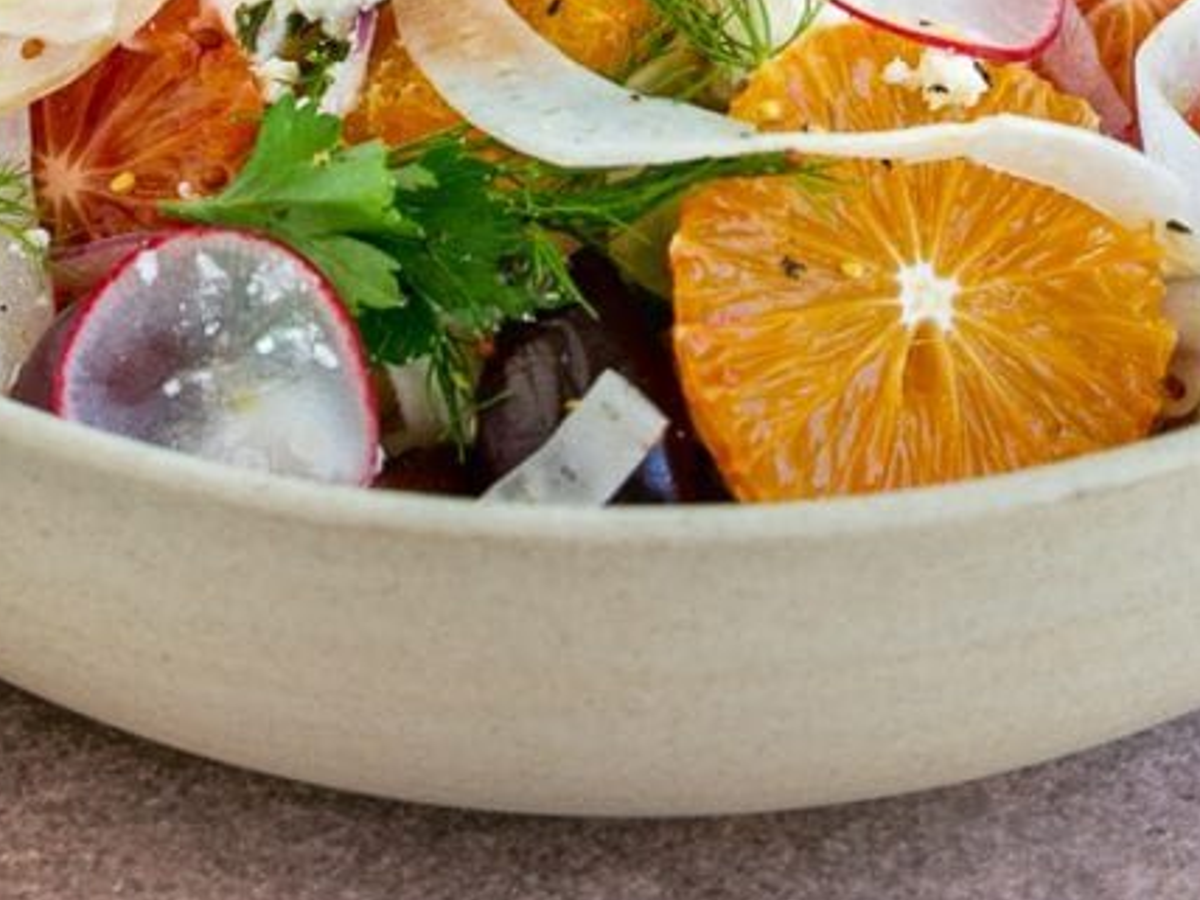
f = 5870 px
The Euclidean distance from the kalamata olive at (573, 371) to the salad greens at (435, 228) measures 1.8 cm.
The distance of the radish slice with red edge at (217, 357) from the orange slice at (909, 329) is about 6.2 cm.
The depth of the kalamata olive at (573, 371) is 52.7 cm.
